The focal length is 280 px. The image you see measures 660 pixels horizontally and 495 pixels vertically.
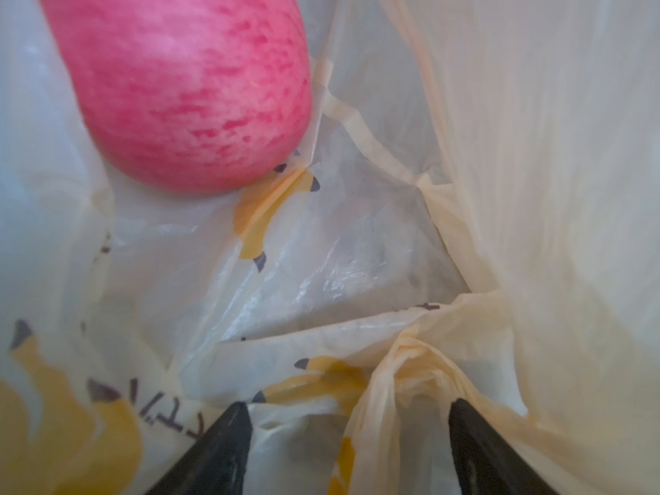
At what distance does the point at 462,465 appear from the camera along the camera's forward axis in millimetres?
78

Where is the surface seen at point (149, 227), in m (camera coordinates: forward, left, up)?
(0.110, 0.068, 0.007)

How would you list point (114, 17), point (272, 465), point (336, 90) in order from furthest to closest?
point (336, 90) > point (272, 465) > point (114, 17)

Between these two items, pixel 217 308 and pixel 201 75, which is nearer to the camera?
pixel 201 75

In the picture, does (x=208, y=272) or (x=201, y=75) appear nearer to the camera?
(x=201, y=75)

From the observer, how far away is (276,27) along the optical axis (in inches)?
3.21

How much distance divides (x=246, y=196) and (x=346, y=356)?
0.074 metres

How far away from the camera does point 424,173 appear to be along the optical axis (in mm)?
135

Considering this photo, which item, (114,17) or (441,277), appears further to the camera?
(441,277)

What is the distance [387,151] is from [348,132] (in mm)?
22

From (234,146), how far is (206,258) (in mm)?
42

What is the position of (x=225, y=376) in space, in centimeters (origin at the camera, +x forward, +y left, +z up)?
(9.6, 3.5, -4.1)

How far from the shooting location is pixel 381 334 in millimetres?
98

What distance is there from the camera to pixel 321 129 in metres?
0.139

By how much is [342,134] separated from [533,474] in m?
0.135

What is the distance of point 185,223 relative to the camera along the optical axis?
0.113 m

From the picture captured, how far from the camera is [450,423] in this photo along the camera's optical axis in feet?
0.265

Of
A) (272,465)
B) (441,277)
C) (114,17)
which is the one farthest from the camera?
(441,277)

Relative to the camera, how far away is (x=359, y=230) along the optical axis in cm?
12.5

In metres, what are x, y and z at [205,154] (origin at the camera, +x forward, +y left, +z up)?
(0.085, 0.036, 0.025)

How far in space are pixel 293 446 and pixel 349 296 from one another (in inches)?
2.16

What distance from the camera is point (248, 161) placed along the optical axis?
93mm
